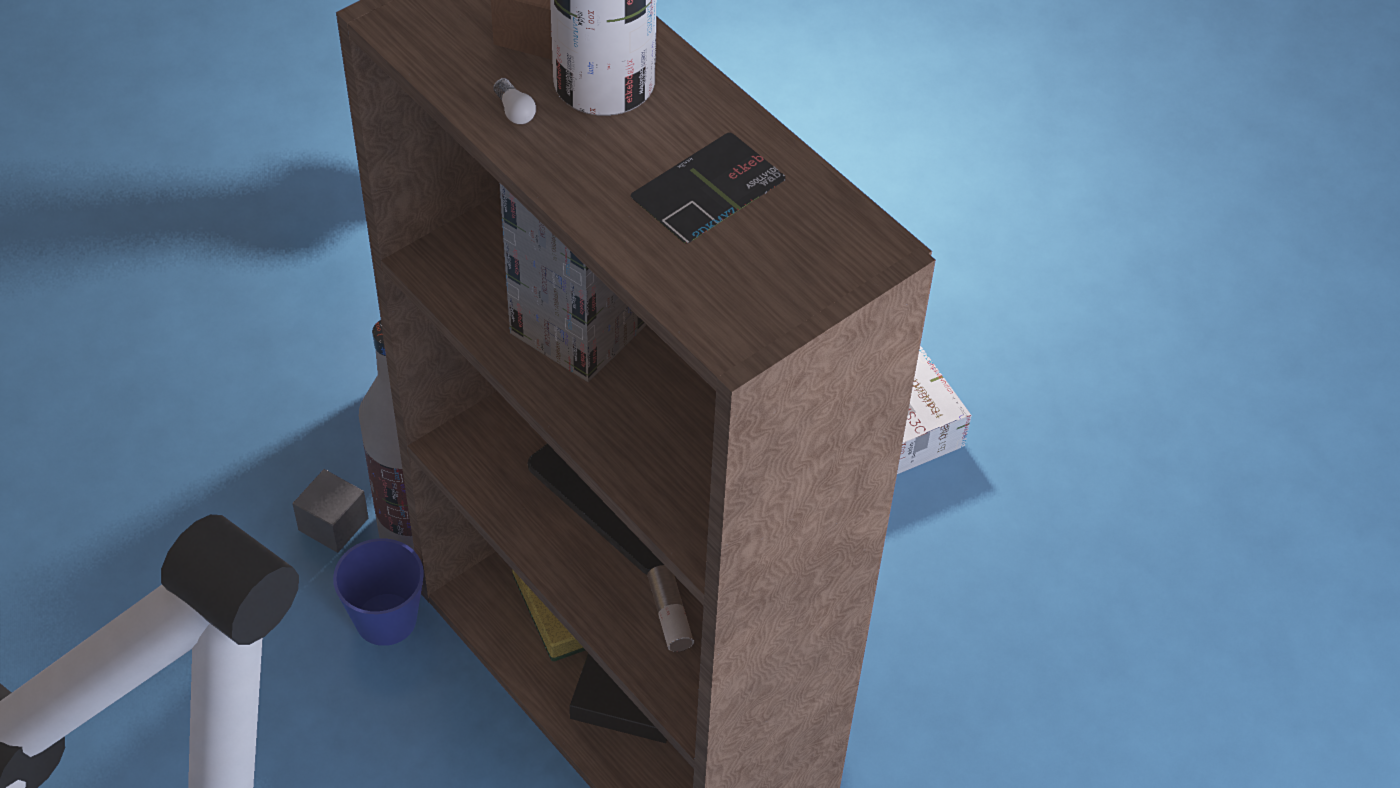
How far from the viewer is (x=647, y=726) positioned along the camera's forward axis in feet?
6.057

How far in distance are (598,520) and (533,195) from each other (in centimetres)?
47.8

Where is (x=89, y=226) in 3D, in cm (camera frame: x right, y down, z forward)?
(-66.0, -18.1, 223.7)

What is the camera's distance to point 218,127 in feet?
7.652

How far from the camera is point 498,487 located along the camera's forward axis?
5.699 feet

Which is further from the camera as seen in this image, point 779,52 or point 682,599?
point 779,52

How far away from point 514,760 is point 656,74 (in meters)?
0.751

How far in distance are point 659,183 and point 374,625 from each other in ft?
2.406

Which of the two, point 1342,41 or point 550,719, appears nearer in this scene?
point 550,719

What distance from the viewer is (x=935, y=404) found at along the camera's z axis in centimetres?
205.6

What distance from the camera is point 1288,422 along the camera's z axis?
2.122 meters

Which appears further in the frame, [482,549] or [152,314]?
[152,314]

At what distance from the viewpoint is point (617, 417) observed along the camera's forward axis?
4.876 ft

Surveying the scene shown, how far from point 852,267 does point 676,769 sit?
725 millimetres

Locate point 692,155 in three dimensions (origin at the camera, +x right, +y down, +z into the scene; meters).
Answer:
(-0.005, -0.151, 1.314)

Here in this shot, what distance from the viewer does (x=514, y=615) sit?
1.940 metres

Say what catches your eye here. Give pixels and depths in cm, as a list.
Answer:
- battery [670,609]: 164.5 cm
- cup [380,589]: 195.6 cm

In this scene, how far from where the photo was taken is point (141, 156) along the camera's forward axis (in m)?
2.302
